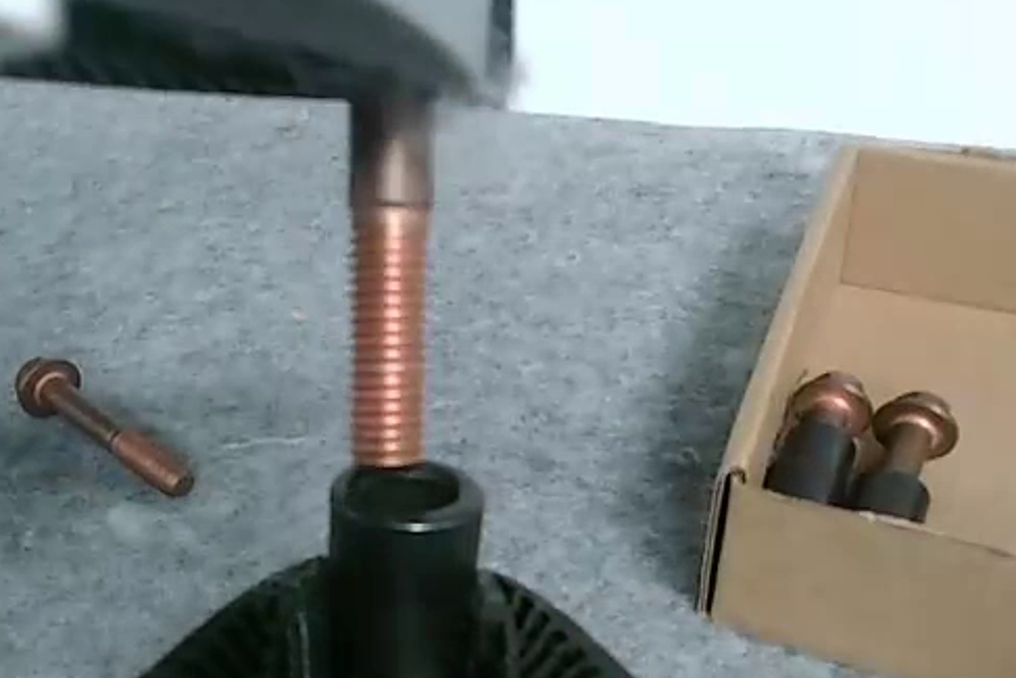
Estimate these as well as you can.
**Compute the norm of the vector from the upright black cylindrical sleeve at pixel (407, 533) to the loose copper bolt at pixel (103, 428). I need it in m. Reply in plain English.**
The segment joining the upright black cylindrical sleeve at pixel (407, 533) and the loose copper bolt at pixel (103, 428) has a length of 0.186 metres.

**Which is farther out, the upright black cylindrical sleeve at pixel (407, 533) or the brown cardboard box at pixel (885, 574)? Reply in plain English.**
Given the upright black cylindrical sleeve at pixel (407, 533) and the brown cardboard box at pixel (885, 574), the farther one from the lens is the brown cardboard box.

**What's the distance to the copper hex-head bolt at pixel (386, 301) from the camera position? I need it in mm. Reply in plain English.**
The copper hex-head bolt at pixel (386, 301) is at a depth of 112 millimetres.

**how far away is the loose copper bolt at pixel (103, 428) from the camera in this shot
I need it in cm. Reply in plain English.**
The loose copper bolt at pixel (103, 428) has a depth from the camera of 26.8 centimetres.

